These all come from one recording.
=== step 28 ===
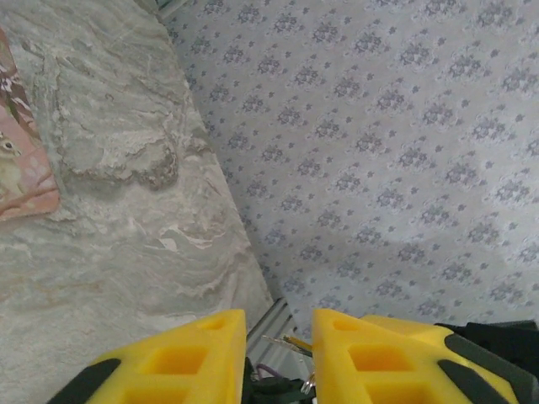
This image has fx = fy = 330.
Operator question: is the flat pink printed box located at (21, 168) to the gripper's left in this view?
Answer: Yes.
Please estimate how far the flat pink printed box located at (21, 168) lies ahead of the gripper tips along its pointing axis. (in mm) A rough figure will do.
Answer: Approx. 172 millimetres.
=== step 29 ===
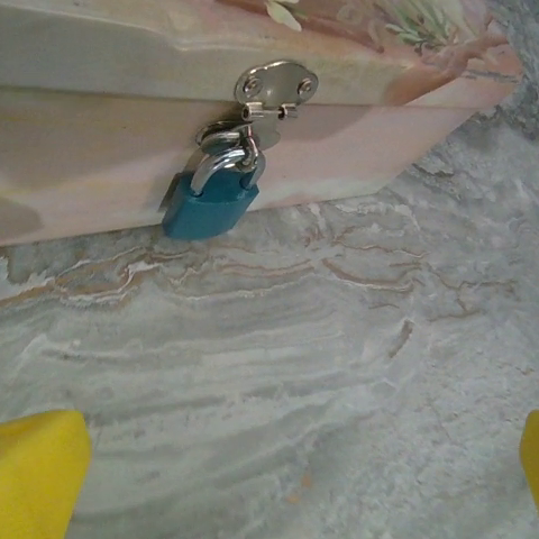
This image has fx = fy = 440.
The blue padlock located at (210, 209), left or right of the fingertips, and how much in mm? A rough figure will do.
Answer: Left: 27 millimetres.
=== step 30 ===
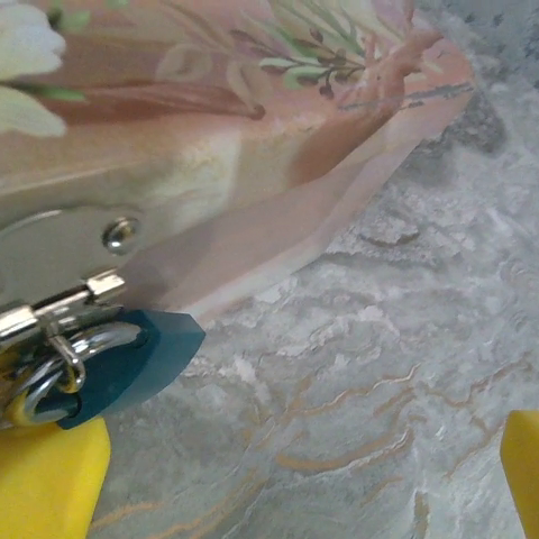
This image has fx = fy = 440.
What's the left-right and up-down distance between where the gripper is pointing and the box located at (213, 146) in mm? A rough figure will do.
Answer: Left: 13 millimetres and up: 60 millimetres.
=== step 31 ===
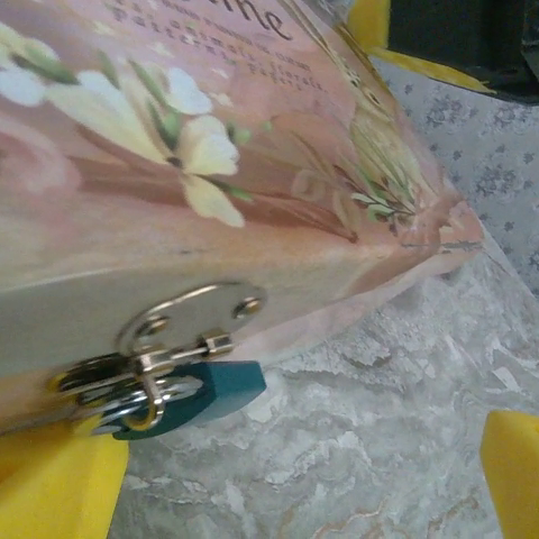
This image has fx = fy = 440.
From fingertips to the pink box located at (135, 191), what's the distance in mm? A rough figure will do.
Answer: Approx. 62 millimetres.
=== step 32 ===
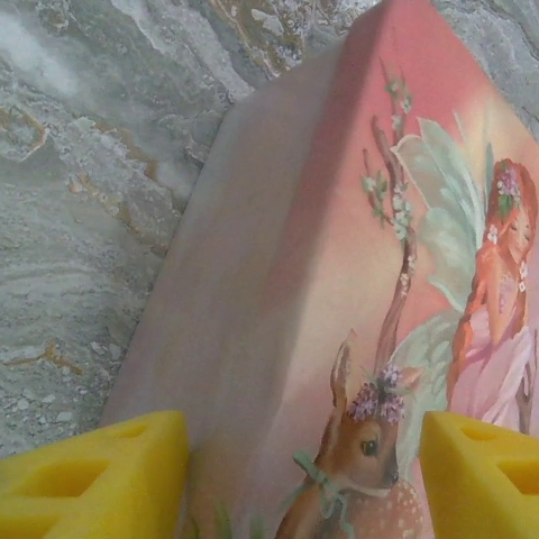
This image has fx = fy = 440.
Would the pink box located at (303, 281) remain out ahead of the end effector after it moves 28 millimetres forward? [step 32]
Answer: No.
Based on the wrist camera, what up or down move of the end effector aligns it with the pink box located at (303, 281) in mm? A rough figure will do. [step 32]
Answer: Up: 30 millimetres.
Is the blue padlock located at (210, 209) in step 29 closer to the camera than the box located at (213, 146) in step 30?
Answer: No.
